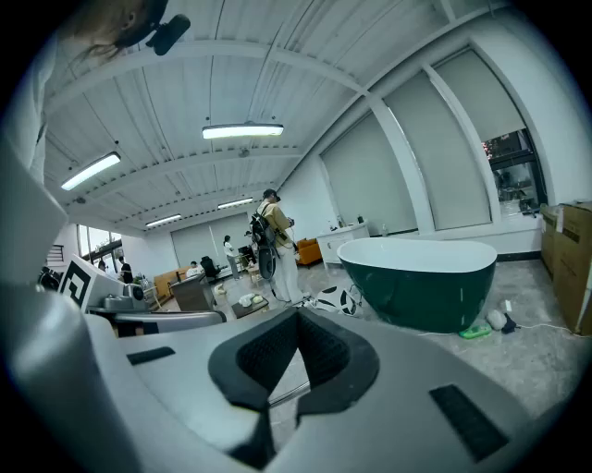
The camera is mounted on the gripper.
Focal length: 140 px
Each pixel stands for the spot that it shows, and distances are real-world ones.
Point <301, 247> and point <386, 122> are 3.16 metres apart.
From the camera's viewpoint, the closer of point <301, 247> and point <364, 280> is point <364, 280>.
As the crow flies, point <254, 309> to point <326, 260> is 2.06 metres.
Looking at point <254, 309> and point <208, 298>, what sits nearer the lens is point <254, 309>.
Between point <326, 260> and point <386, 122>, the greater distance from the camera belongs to point <326, 260>.
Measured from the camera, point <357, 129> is 2.06 metres away.
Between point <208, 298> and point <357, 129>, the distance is 3.98 metres.
